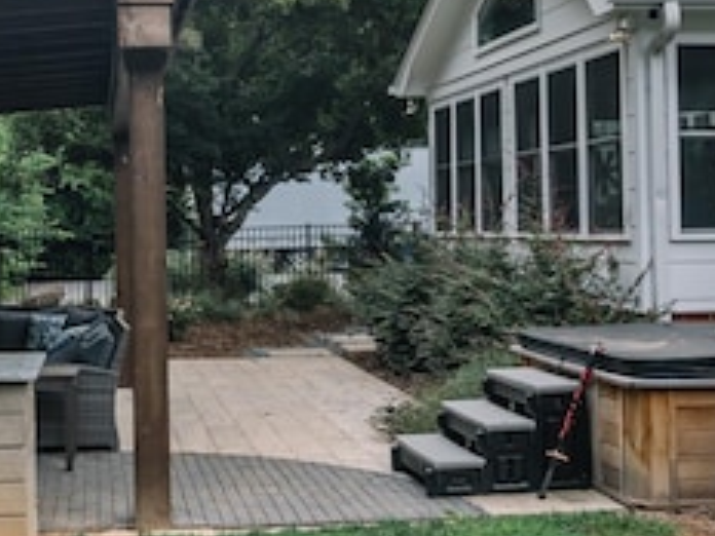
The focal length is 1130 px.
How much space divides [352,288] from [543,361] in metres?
6.59

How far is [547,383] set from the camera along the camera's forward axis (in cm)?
626

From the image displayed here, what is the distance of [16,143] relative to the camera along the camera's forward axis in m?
15.8

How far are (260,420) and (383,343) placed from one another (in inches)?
119

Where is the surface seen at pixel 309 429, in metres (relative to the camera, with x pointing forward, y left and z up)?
(7.80, 0.34, -1.09)

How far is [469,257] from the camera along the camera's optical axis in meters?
9.87

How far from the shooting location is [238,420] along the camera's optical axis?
8.12m

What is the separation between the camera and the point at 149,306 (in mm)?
5205

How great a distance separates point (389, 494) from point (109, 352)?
7.29 ft

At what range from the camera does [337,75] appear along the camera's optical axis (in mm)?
15623

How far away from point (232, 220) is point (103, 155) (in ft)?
8.67

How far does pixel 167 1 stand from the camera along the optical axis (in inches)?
200

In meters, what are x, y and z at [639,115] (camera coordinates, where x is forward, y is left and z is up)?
(8.18, -2.01, 1.11)

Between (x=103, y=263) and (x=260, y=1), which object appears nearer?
(x=260, y=1)

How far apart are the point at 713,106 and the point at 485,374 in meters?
2.68

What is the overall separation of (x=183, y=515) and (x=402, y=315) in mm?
5249

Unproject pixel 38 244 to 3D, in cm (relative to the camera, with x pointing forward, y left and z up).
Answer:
(1352, 390, 29)

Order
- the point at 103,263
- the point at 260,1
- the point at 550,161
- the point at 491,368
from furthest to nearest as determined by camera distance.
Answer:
1. the point at 103,263
2. the point at 260,1
3. the point at 550,161
4. the point at 491,368

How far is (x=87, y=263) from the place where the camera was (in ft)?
61.2

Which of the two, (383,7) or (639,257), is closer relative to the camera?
(639,257)

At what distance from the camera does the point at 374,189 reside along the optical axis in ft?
56.8

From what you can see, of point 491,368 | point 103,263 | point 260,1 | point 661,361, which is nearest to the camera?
point 661,361

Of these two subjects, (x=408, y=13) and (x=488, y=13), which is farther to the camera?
(x=408, y=13)
